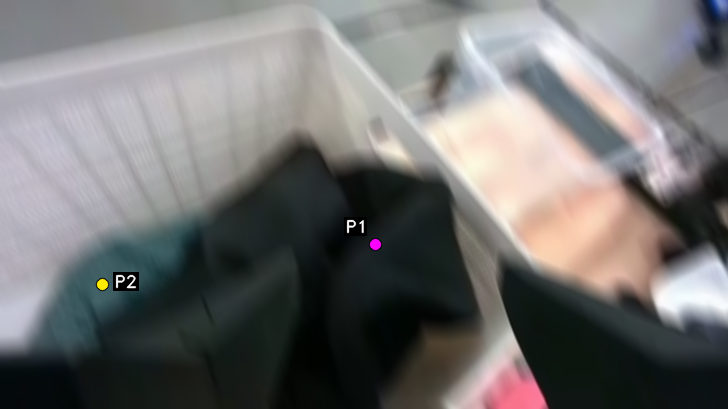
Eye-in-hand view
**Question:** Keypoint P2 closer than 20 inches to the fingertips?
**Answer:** Yep

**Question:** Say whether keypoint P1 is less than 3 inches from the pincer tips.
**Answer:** Nope

